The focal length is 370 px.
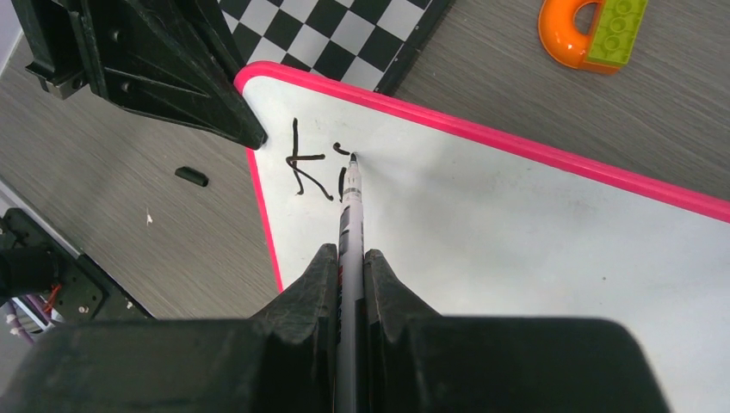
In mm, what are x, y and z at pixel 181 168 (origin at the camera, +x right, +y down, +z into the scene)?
(-221, -53, 458)

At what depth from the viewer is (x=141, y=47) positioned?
0.174 meters

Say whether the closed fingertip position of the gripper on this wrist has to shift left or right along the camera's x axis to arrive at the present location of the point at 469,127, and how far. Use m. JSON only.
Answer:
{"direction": "right", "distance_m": 0.049}

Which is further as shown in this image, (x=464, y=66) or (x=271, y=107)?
(x=464, y=66)

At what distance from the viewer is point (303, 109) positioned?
0.597 feet

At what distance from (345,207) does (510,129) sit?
0.284 m

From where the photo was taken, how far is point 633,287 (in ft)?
0.584

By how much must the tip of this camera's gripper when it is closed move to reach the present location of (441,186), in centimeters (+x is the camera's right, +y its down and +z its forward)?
(4.3, -3.0, 3.5)

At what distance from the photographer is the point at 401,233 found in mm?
222

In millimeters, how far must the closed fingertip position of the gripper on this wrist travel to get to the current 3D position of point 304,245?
131

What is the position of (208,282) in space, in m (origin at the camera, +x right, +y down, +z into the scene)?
(-0.187, 0.088, 0.459)

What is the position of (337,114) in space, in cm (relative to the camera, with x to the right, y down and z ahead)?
(-1.1, -4.6, 17.6)

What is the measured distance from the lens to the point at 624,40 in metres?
0.328

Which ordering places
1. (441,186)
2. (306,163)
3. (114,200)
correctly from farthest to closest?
(114,200) > (306,163) > (441,186)

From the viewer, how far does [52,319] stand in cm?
50.4

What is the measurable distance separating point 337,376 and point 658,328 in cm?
19.0

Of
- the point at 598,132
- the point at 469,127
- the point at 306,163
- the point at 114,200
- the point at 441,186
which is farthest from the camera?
the point at 114,200

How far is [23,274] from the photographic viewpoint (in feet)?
1.499

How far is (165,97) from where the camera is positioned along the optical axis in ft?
0.644

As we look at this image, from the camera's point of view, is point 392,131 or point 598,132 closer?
point 392,131

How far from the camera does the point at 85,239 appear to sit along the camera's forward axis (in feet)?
1.647

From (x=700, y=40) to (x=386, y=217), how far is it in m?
0.357

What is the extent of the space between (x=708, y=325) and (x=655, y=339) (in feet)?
0.080

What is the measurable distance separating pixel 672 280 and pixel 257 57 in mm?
412

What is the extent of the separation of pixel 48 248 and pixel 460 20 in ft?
1.958

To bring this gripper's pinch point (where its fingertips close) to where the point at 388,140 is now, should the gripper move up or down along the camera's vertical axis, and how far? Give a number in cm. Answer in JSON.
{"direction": "up", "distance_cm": 5.1}
